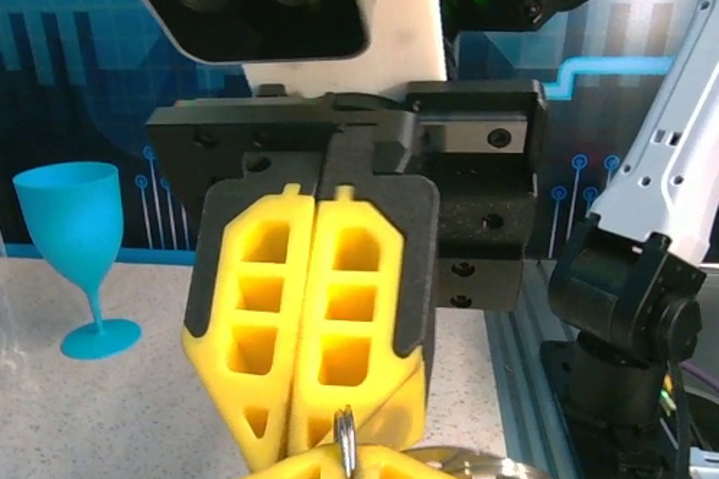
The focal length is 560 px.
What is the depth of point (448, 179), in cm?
15.0
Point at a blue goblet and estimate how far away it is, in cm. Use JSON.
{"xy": [72, 199], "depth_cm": 45.1}
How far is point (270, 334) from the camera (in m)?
0.115
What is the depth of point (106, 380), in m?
0.488
